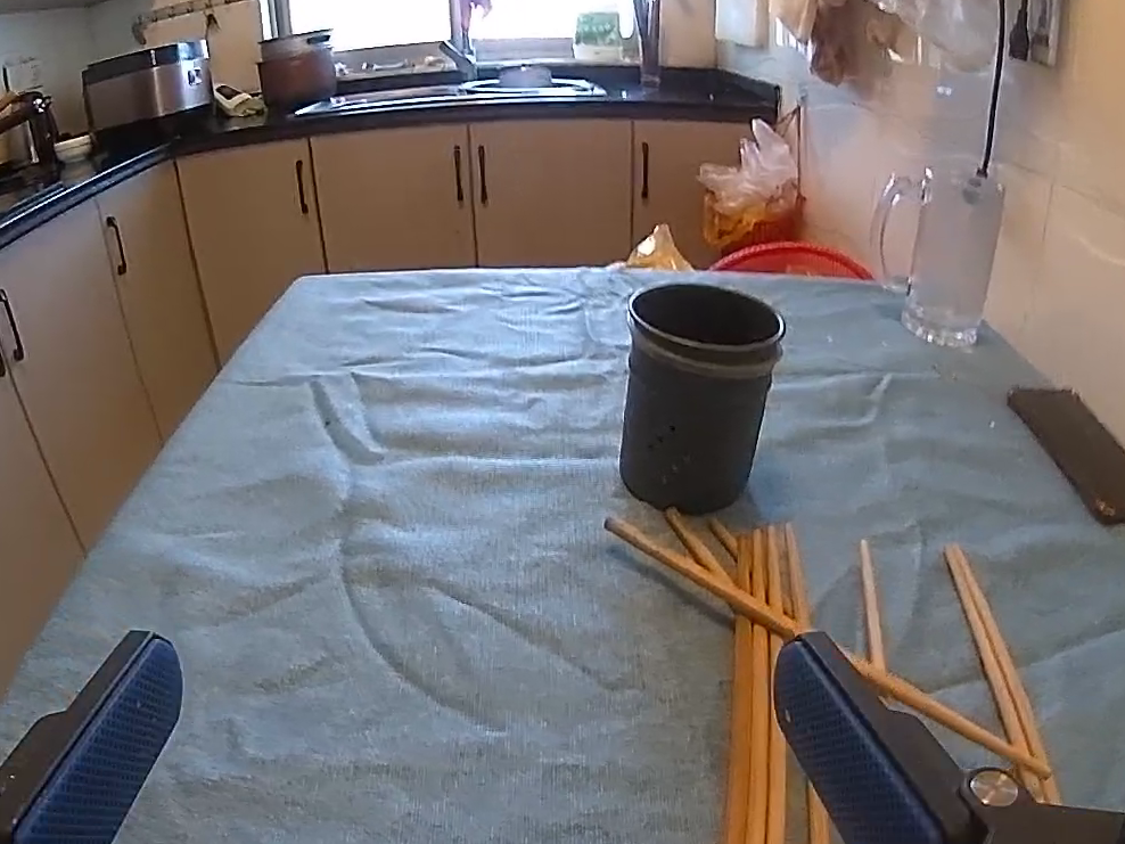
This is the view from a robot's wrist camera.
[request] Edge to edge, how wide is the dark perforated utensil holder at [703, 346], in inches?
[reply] Something like 3in.
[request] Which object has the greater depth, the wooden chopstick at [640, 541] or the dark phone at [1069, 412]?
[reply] That's the dark phone.
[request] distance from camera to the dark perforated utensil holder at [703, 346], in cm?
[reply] About 31cm.
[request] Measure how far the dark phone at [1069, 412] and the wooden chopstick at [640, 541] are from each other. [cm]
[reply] Roughly 40cm in a straight line.
